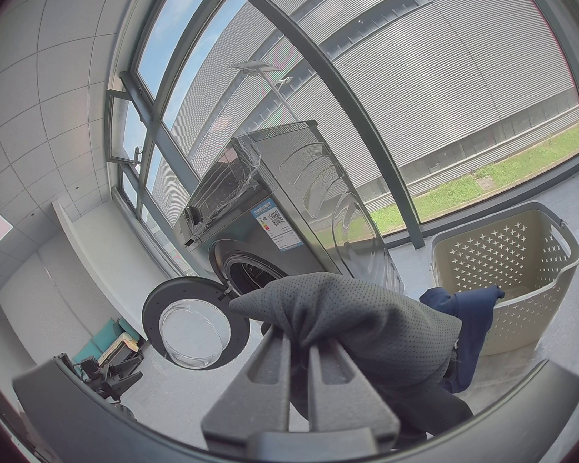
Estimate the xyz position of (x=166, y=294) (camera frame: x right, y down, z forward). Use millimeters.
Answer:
(-479, 252, 599)

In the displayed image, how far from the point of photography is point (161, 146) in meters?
1.413

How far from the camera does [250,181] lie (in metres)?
0.301

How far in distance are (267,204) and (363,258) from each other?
1.058 ft

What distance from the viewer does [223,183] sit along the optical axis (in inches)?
13.52

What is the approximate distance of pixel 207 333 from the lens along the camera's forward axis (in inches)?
24.43

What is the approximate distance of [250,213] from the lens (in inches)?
14.34

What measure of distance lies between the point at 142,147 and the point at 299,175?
2536mm

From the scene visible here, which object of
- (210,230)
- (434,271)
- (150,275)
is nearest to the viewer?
(434,271)

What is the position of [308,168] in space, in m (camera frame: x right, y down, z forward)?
(0.047, -0.155, 0.421)

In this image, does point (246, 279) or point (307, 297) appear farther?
point (246, 279)

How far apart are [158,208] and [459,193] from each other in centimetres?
358.2

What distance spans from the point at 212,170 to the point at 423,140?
959 millimetres

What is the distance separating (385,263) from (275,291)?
2.134 feet

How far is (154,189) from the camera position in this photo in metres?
2.282

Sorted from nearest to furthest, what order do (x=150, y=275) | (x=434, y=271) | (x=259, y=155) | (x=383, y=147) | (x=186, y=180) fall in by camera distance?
(x=259, y=155) → (x=434, y=271) → (x=383, y=147) → (x=186, y=180) → (x=150, y=275)

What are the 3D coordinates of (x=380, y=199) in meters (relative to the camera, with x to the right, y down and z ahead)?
(0.528, -0.184, 0.954)

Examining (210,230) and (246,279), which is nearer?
(210,230)

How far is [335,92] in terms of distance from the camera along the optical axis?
2.103 feet

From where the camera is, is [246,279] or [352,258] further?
[246,279]

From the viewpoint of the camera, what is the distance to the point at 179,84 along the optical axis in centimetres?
110.2

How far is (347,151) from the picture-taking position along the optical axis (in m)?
0.880

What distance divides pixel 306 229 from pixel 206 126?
1.432 metres
